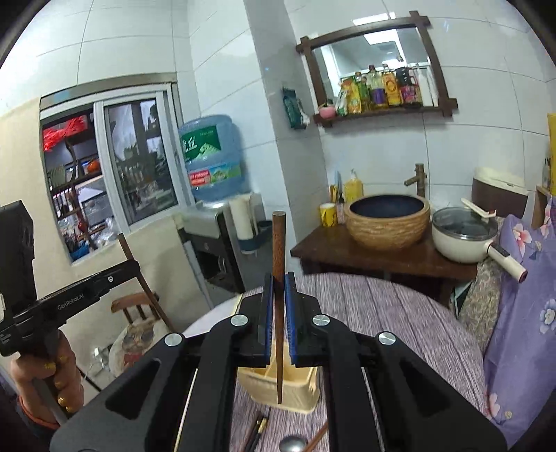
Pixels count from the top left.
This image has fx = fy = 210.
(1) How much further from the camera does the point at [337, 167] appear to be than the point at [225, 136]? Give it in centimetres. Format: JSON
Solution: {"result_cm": 28.5}
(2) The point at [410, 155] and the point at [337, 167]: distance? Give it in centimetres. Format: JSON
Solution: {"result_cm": 42.2}
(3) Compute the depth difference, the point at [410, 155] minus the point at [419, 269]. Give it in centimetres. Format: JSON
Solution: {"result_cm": 25.8}
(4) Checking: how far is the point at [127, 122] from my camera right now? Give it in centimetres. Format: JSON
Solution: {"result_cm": 79.8}
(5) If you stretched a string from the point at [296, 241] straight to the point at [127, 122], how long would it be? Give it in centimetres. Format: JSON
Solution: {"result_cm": 107.3}
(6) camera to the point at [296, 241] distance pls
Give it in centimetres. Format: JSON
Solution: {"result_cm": 100.6}
